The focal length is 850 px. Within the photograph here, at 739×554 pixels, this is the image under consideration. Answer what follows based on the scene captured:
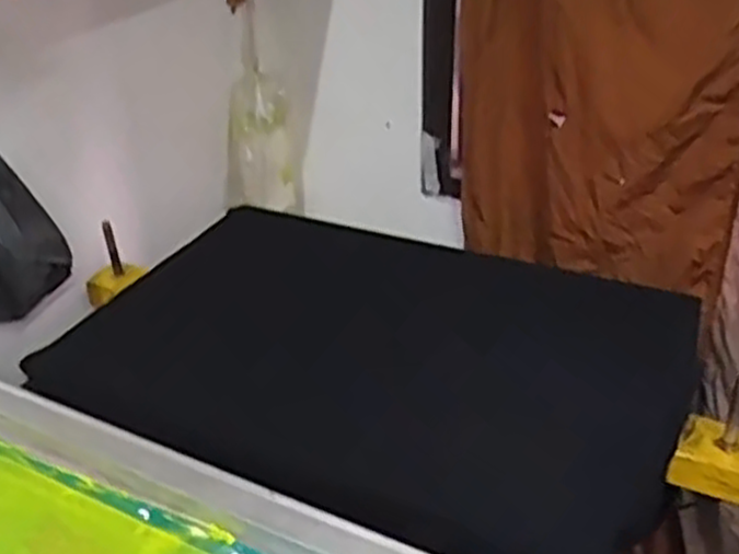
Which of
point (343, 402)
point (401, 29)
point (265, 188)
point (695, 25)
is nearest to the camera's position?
point (695, 25)

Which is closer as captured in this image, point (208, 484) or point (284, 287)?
point (208, 484)

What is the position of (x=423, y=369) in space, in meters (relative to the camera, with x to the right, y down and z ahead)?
(0.064, 0.111, 1.023)

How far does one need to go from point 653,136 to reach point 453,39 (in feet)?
1.040

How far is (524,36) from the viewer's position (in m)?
1.080

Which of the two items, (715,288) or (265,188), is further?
(265,188)

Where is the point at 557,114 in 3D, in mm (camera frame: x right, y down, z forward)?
(244, -211, 1111)

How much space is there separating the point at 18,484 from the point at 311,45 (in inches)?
32.28

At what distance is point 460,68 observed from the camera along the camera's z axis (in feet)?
3.927

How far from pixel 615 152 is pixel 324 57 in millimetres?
485

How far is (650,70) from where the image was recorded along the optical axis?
3.327ft

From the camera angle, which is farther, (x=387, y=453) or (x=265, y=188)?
(x=265, y=188)

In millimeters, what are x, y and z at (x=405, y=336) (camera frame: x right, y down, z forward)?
(44, 72, 1027)

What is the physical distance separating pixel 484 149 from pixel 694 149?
0.974 feet

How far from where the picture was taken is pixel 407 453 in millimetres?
1042

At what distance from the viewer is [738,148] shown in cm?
100.2

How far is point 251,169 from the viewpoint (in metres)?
1.376

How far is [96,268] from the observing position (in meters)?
1.078

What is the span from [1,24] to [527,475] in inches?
30.95

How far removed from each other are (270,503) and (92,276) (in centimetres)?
51.3

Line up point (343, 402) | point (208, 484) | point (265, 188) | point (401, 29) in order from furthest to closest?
point (265, 188)
point (401, 29)
point (343, 402)
point (208, 484)

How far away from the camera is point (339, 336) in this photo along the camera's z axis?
3.471 ft

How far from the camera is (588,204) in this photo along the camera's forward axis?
1.150 m
